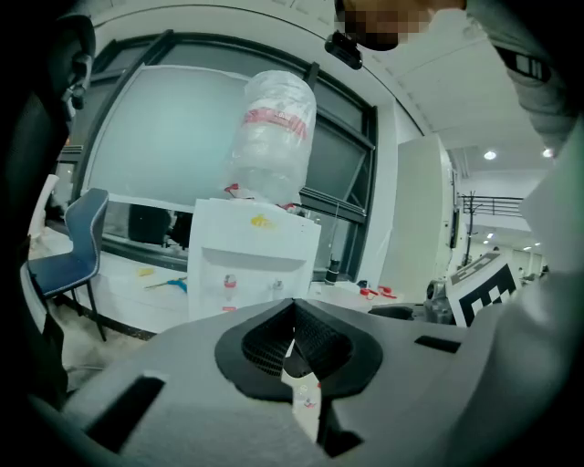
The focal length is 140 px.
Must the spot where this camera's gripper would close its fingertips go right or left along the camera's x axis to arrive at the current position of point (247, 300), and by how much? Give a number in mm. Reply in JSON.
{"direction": "left", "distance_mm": 124}

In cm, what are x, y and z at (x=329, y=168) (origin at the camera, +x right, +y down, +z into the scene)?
(37.7, -63.0, 127.7)

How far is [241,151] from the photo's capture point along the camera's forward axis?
310 millimetres

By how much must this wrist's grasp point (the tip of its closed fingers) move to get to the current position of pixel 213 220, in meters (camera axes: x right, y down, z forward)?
(-0.167, -0.075, 0.144)

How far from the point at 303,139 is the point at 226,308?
521 millimetres

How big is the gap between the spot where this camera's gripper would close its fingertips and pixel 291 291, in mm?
282

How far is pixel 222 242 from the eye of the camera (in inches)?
10.40

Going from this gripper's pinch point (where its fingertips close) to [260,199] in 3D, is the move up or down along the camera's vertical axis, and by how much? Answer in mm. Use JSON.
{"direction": "up", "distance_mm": 141}

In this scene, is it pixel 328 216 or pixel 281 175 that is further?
pixel 328 216

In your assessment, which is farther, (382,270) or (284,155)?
(382,270)

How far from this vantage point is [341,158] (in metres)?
1.303

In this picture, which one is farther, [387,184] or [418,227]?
[387,184]

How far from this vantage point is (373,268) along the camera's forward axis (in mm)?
1157

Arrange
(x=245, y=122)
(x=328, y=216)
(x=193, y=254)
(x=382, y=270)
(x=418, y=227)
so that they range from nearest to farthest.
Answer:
(x=193, y=254)
(x=245, y=122)
(x=418, y=227)
(x=382, y=270)
(x=328, y=216)

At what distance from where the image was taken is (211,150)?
807 millimetres

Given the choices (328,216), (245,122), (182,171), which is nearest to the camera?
(245,122)

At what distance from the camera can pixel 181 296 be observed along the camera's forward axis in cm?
51.9

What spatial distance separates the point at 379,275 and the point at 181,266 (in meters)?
1.574

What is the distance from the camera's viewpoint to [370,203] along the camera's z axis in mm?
1295

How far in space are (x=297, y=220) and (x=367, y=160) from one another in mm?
1510

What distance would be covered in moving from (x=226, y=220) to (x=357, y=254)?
4.539ft

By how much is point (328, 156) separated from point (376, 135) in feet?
2.353

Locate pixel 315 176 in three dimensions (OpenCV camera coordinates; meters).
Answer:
(0.218, -0.516, 1.232)

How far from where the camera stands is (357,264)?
4.360 feet

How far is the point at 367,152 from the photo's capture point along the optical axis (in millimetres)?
1323

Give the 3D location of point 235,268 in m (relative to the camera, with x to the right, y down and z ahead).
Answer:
(-0.135, 0.090, 0.312)

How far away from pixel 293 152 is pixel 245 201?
0.646 feet
